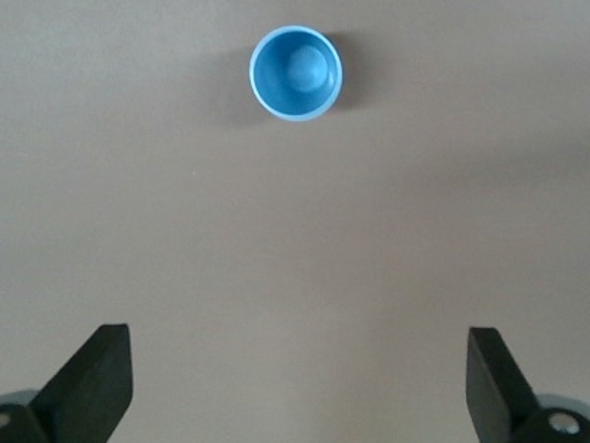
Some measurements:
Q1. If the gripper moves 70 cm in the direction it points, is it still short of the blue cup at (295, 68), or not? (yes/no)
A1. No.

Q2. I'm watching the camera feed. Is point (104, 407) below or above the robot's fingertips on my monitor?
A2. Below.

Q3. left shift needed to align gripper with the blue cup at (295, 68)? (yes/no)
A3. Yes.

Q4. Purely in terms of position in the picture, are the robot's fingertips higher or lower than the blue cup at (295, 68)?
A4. Lower.

